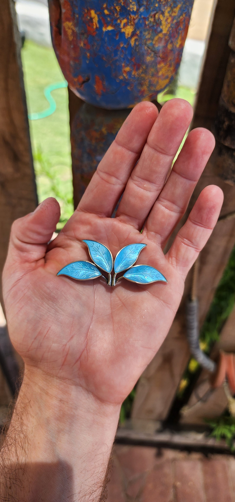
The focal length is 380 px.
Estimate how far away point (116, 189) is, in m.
0.50
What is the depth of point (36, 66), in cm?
168.4
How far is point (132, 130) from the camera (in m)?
0.45
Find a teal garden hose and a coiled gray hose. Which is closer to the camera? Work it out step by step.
Teal garden hose: pixel (49, 100), depth: about 148.6 cm
Coiled gray hose: pixel (196, 336), depth: about 65.5 cm
Comparison: 65.5 < 148.6
Closer to the camera: coiled gray hose
